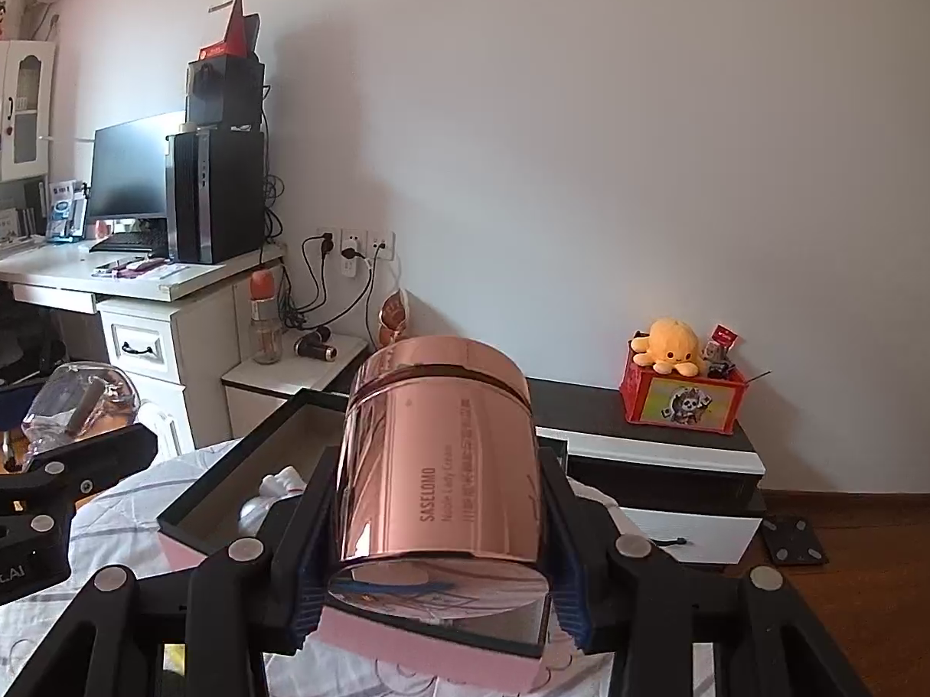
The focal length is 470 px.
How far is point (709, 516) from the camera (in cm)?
100.5
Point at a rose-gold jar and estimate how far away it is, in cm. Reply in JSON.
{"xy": [437, 472], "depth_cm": 8.4}
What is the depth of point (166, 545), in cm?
28.8
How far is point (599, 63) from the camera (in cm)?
108.2
